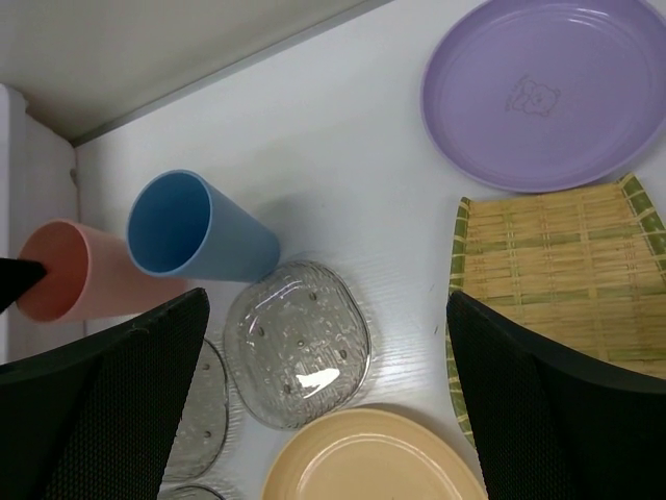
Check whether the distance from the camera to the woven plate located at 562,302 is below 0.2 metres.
No
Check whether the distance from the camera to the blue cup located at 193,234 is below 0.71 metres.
Yes
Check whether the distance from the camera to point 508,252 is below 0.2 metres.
No
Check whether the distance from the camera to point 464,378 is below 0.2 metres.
Yes
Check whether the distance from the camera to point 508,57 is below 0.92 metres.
Yes
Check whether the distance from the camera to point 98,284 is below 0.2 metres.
No
